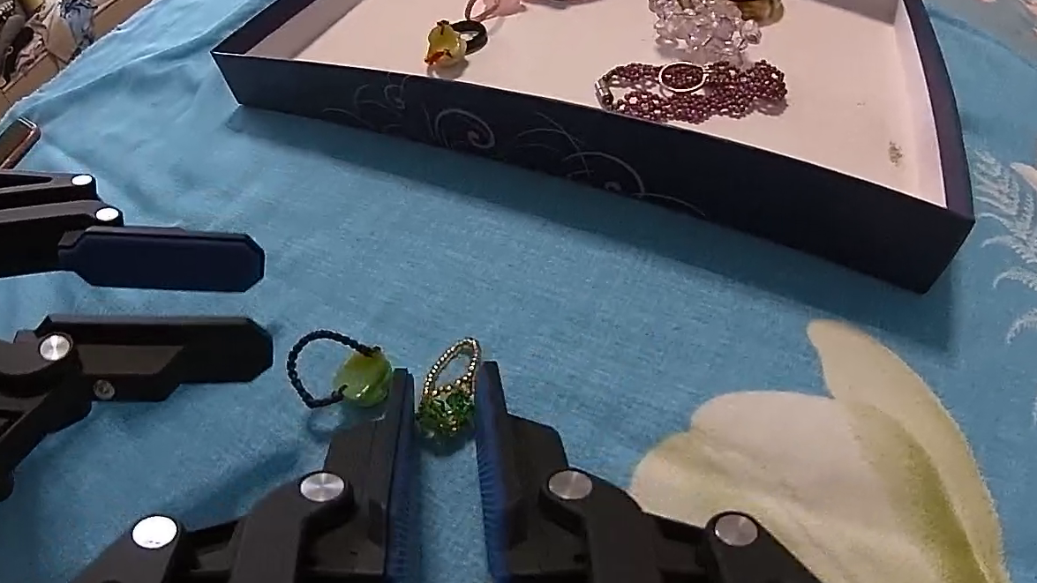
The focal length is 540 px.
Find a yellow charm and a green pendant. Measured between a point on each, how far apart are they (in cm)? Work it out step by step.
Yellow charm: at (444, 41), depth ≈ 21.6 cm
Green pendant: at (365, 375), depth ≈ 13.3 cm
Gap in the image plane ≈ 12.1 cm
Depth gap = 21.6 − 13.3 = 8.3 cm
Straight-line distance = √(gap in the image plane² + depth gap²) = √(12.1² + 8.3²) = 14.7 cm
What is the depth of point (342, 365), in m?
0.137
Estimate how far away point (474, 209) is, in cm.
16.9
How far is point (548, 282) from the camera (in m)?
0.145
